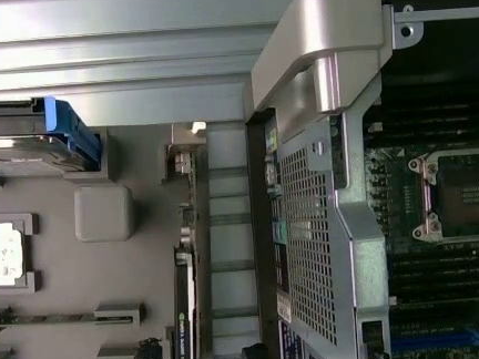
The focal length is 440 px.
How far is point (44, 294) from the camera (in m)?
0.36
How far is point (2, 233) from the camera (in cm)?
34.7
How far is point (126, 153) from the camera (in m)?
0.36
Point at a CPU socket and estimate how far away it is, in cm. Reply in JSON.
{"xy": [471, 187], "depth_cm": 35.3}
